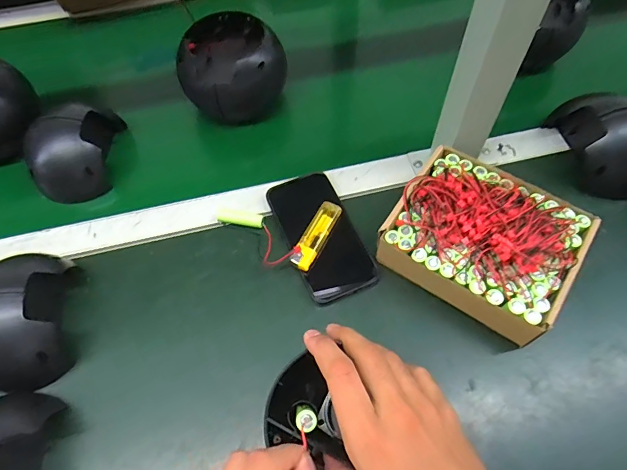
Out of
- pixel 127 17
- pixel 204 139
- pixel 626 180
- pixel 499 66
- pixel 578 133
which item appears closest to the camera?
pixel 499 66

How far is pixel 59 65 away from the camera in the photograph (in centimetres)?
67.3

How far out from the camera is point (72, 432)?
0.356 m

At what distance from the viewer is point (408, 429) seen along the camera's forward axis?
24.8cm

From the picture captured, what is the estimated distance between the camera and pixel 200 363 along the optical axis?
1.273 ft

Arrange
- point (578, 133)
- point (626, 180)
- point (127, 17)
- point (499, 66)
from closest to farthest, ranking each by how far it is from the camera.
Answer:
point (499, 66) → point (626, 180) → point (578, 133) → point (127, 17)

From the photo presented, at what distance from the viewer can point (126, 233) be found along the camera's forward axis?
1.513ft

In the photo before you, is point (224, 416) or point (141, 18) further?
point (141, 18)

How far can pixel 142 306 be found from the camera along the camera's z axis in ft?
1.343

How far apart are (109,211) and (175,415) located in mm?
320

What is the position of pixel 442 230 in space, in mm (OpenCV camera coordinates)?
(118, -4, 381)

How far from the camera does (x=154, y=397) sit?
14.85 inches

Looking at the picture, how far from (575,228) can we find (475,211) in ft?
0.323

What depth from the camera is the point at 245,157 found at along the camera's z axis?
2.023 feet

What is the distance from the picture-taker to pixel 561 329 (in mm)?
392

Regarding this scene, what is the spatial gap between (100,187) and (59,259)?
3.88 inches

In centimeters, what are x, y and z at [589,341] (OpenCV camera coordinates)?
(25.9, 10.1, 39.2)

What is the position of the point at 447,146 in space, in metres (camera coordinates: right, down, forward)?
(0.144, -0.095, 0.446)

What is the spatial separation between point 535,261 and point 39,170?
0.519 meters

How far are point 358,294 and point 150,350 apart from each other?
20.4cm

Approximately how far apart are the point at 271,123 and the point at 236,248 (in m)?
0.239
